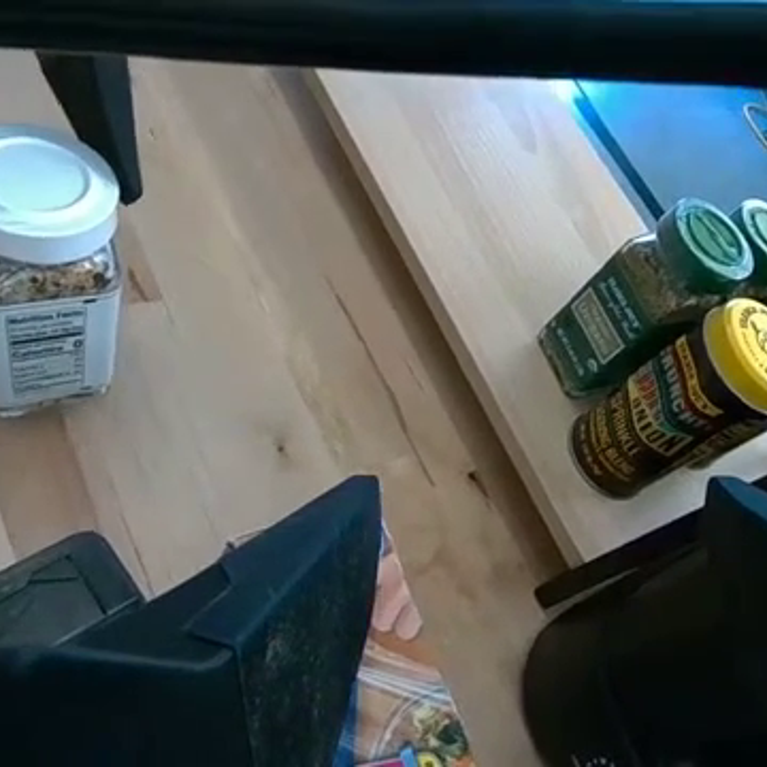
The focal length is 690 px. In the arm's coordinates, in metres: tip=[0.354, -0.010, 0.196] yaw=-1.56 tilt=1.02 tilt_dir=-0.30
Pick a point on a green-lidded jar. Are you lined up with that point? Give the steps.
Green-lidded jar: at (678, 267)
Spot straight below the gripper: (263, 703)
Error right in the picture ≈ 0.121 m
Error up in the picture ≈ 0.164 m
Picture right, in the arm's axes = (cos(yaw), sin(yaw)) = (cos(-1.56), sin(-1.56)) = (0.011, -1.000)
Picture up, in the arm's axes = (-sin(yaw), cos(yaw)) = (1.000, 0.011)
Move = error right × picture right + error up × picture up = 0.121 × (0.011, -1.000) + 0.164 × (1.000, 0.011) = (0.165, -0.119) m
Target = tip + move = (0.354, -0.010) + (0.165, -0.119) = (0.519, -0.129) m
Length of the move = √(0.165² + (-0.119)²) = 0.203 m
Lined up (within 0.02 m)? 0.203 ≥ 0.02, so no
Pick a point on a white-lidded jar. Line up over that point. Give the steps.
White-lidded jar: at (39, 184)
Spot straight below the gripper: (263, 703)
Error right in the picture ≈ -0.111 m
Error up in the picture ≈ 0.114 m
Picture right, in the arm's axes = (cos(yaw), sin(yaw)) = (cos(-1.56), sin(-1.56)) = (0.011, -1.000)
Picture up, in the arm's axes = (-sin(yaw), cos(yaw)) = (1.000, 0.011)
Move = error right × picture right + error up × picture up = -0.111 × (0.011, -1.000) + 0.114 × (1.000, 0.011) = (0.113, 0.112) m
Target = tip + move = (0.354, -0.010) + (0.113, 0.112) = (0.467, 0.102) m
Length of the move = √(0.113² + 0.112²) = 0.159 m
Lined up already (within 0.02 m)? 0.159 ≥ 0.02, so no
